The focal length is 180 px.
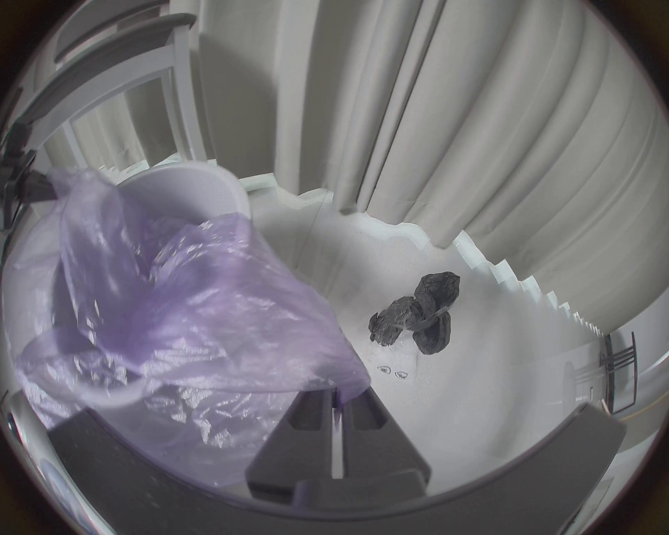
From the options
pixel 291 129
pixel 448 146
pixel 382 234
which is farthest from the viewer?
pixel 382 234

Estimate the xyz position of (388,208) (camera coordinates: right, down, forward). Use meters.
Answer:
(0.130, -0.147, 0.414)

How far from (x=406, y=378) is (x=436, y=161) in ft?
1.354

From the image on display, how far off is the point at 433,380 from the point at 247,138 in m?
0.697

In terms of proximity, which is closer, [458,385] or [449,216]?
[458,385]

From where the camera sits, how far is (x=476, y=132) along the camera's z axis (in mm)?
233

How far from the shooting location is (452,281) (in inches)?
8.36

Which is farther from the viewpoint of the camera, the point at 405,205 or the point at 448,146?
the point at 405,205

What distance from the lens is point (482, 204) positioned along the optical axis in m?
0.310

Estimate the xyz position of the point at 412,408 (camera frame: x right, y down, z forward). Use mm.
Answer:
(142, 258, 263)

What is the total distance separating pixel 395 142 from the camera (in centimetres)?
29.3

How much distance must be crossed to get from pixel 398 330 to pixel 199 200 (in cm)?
30.7

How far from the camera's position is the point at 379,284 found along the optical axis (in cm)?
39.0

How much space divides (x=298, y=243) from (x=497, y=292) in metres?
0.625

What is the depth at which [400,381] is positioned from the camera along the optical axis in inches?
11.38

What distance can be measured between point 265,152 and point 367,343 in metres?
0.531

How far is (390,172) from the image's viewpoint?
347mm

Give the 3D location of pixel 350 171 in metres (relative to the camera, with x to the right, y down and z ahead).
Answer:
(0.034, -0.210, 0.362)

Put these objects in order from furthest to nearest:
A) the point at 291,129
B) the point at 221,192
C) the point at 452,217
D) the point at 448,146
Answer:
the point at 452,217 > the point at 291,129 > the point at 448,146 > the point at 221,192

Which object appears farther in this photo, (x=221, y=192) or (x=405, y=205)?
(x=405, y=205)

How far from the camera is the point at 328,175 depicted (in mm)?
448

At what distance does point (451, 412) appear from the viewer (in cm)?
26.2

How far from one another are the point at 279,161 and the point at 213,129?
0.615 feet
